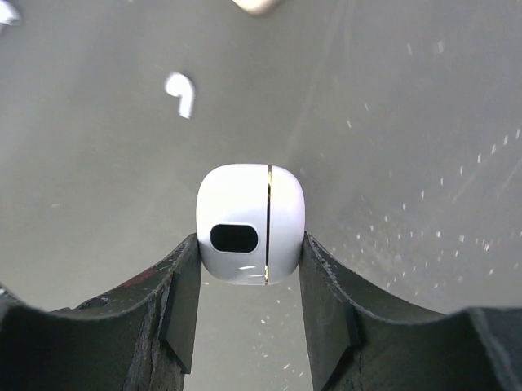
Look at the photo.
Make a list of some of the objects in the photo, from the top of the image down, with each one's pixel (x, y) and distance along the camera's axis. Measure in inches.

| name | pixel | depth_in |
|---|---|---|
| white rounded object | [177, 85] | 9.7 |
| white wireless earbud | [250, 218] | 4.8 |

